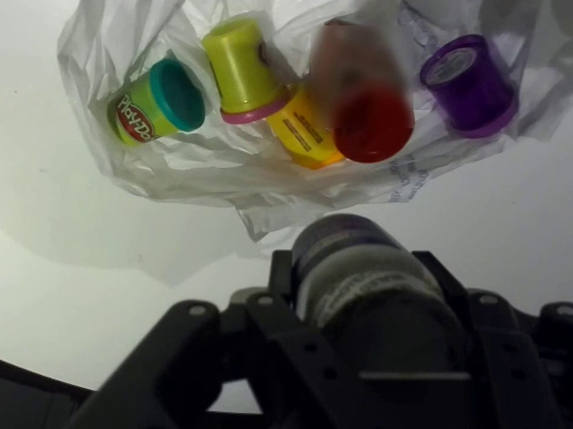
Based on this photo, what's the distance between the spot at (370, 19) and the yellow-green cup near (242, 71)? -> Estimated: 96 mm.
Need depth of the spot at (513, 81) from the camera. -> Close to 314 mm.
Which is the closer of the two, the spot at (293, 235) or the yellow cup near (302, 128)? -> It looks like the yellow cup near (302, 128) is nearer.
